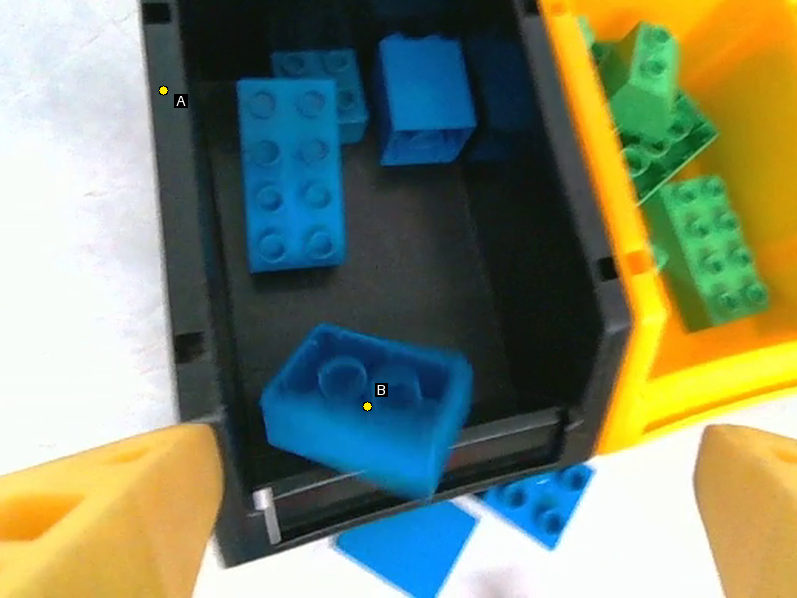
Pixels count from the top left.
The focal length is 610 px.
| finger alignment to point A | left by 74 millimetres, then up by 37 millimetres |
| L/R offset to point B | left by 23 millimetres |
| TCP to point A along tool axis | 86 millimetres |
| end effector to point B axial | 51 millimetres |
